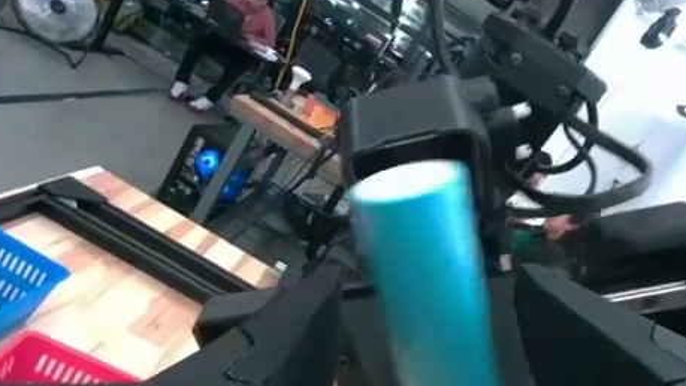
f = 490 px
The range from the camera to the point at <32, 365> is 39 cm.
In this image, the depth of the point at <308, 57> is roughly 434 cm.
By my estimate, the point at <27, 359> is 39 cm from the camera.
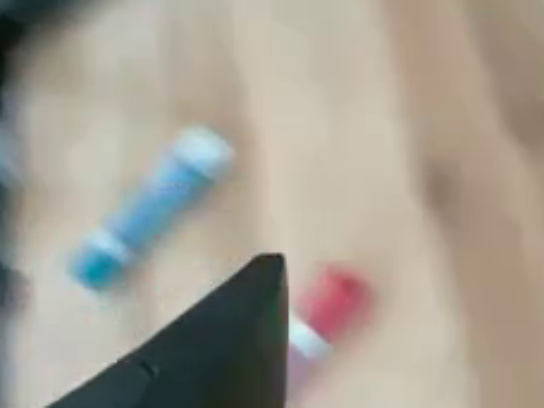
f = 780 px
The range from the camera to the point at <461, 146> is 31 cm.
In this image, the depth of the point at <425, 29> is roughly 34 cm.
By my estimate, the point at <237, 246> is 39 cm from the camera.
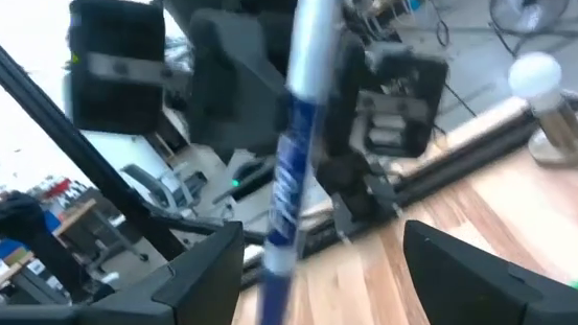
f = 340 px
The range from the camera to the point at <574, 66> is 223 cm.
In this image, the depth of the point at <542, 143> is roughly 49 cm.
By my estimate, the point at <54, 131> is 57 cm from the camera.
